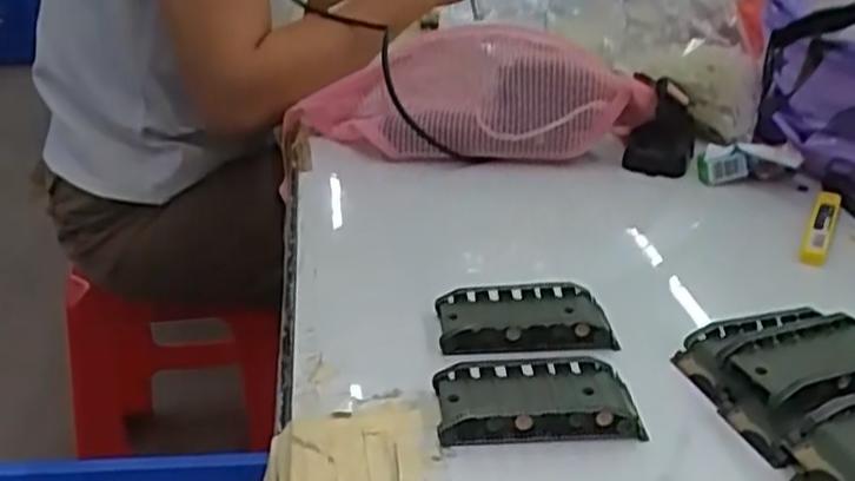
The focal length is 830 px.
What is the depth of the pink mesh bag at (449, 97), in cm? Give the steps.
Opposite edges: (287, 109), (655, 109)
Actual span ≈ 31.8 cm
Span in the image = 655 − 287 = 368 px
Distance = focal length × actual span / span in the image = 830 × 31.8 / 368 = 71.7 cm
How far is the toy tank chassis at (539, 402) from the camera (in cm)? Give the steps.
Opposite edges: (438, 403), (631, 398)
Actual span ≈ 9.4 cm
Span in the image = √((631 − 438)² + (403 − 398)²) = 193 px
Distance = focal length × actual span / span in the image = 830 × 9.4 / 193 = 40.4 cm
